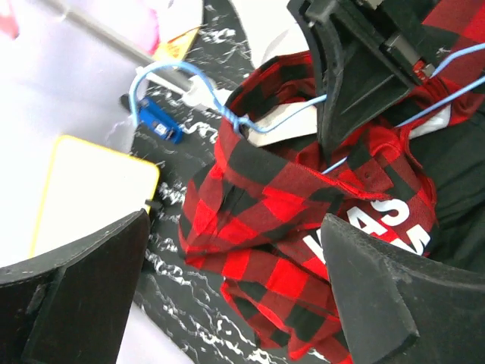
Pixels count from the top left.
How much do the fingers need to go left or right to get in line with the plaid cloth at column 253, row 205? Close to 1.7 centimetres to the right.
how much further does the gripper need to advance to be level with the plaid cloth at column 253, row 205 Still 8.6 centimetres.
